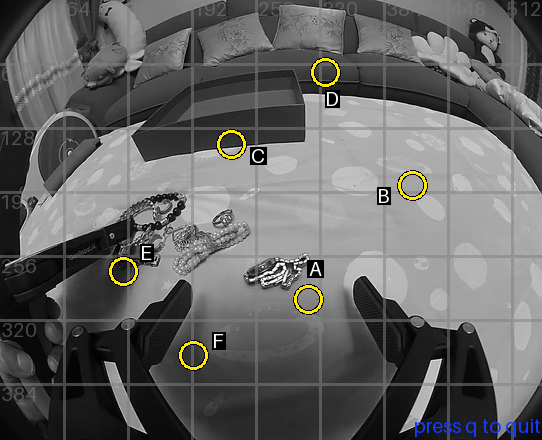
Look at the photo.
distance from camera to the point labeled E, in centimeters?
approx. 15.3 centimeters

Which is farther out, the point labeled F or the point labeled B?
the point labeled B

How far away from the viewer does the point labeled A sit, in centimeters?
approx. 12.8 centimeters

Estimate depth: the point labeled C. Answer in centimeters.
approx. 25.0 centimeters

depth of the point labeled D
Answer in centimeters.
approx. 69.8 centimeters

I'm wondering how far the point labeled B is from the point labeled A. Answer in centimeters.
approx. 16.1 centimeters

